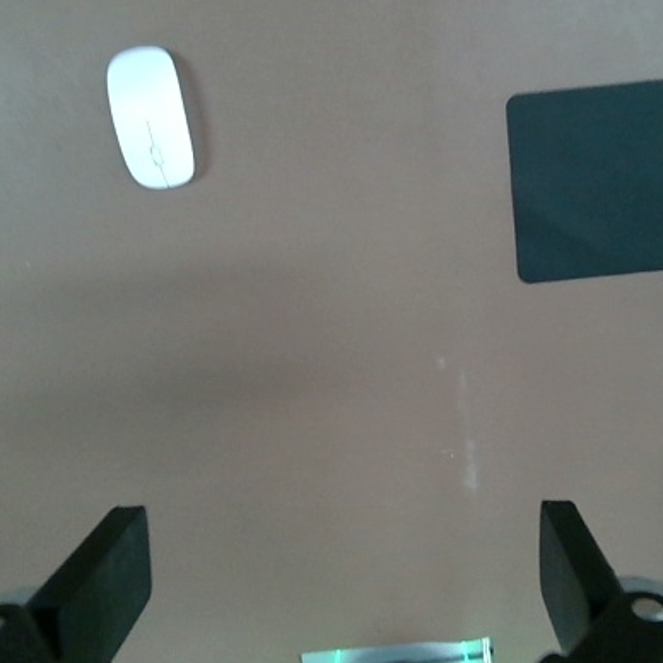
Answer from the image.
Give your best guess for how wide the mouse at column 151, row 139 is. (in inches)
2.4
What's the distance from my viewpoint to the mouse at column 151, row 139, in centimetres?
55.0
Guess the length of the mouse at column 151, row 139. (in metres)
0.116
